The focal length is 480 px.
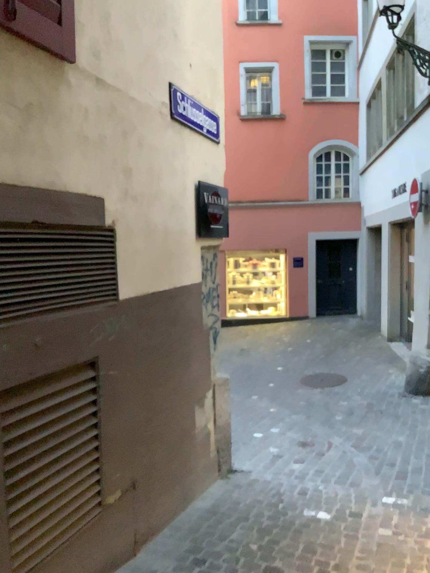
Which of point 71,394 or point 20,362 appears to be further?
point 71,394

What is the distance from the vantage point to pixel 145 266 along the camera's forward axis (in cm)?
271

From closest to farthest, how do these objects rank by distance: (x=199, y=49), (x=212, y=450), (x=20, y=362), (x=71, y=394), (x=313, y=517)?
(x=20, y=362)
(x=71, y=394)
(x=313, y=517)
(x=199, y=49)
(x=212, y=450)

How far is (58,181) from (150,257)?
857 mm

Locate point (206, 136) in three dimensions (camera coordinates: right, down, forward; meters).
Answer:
(-0.06, -1.08, 3.61)

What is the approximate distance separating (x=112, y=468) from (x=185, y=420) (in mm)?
945

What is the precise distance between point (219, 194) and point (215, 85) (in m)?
0.87

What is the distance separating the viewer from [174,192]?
310 centimetres

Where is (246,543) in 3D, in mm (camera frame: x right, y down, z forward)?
(187, 1526, 2783)

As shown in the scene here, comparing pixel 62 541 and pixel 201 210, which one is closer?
pixel 62 541

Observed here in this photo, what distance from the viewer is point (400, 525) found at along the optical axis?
10.3ft

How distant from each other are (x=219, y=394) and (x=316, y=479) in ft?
3.33

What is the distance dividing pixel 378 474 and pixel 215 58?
142 inches

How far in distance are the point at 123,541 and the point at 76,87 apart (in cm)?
226

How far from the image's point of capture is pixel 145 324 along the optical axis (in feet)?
8.97

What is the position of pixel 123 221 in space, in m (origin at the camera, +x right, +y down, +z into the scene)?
(-0.47, -0.30, 2.48)

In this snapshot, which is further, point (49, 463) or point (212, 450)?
point (212, 450)

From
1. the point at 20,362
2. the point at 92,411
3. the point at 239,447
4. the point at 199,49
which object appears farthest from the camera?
the point at 239,447

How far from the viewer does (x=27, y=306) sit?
1.88m

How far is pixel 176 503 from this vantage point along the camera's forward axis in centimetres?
316

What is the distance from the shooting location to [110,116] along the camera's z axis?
7.79 feet

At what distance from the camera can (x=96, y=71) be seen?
7.46 ft

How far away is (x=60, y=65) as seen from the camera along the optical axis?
6.66 feet
